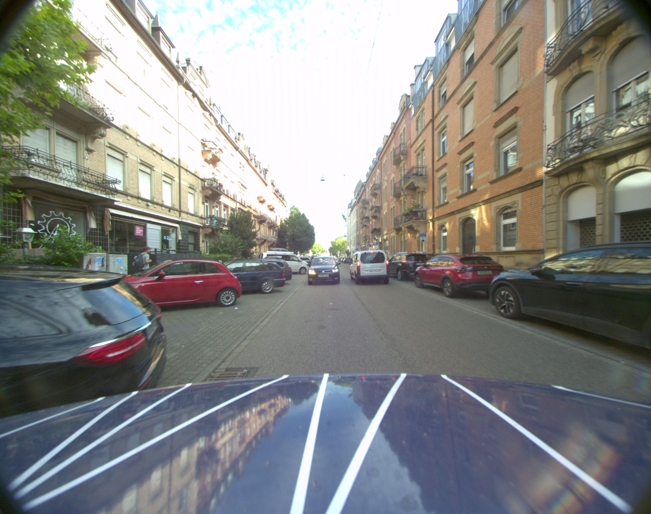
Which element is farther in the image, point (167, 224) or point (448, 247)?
point (167, 224)

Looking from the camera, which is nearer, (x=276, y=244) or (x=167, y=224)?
(x=167, y=224)

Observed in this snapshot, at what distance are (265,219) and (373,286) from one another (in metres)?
32.6

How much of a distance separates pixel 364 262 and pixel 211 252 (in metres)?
16.1

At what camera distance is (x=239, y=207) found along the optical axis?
30729 mm

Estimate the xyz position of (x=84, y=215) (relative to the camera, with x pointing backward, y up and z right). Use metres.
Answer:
(-11.10, 2.12, -11.78)

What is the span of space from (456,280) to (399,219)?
18.5 m

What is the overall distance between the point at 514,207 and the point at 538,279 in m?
7.28

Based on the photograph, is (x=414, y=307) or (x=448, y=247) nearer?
(x=414, y=307)

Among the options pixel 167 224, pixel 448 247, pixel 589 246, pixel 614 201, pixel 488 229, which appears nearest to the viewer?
pixel 614 201

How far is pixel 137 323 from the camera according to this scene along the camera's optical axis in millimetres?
2364

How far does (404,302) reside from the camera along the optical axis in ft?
26.3

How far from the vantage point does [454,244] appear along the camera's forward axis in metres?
14.5

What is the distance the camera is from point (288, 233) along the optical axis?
51.7 meters

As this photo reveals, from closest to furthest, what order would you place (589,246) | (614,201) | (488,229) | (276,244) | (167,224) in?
(614,201), (589,246), (488,229), (167,224), (276,244)

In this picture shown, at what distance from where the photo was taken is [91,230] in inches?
444

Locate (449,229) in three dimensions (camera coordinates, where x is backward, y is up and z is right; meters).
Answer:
(-14.97, 1.94, 8.06)

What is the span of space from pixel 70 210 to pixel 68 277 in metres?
6.07

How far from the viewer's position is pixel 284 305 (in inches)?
321

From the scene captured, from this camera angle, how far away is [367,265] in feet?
39.3

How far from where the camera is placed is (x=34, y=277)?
20.3 feet

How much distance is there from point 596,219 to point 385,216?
82.1 ft

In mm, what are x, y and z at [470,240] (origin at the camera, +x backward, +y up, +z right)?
(-13113, 1108, 8251)
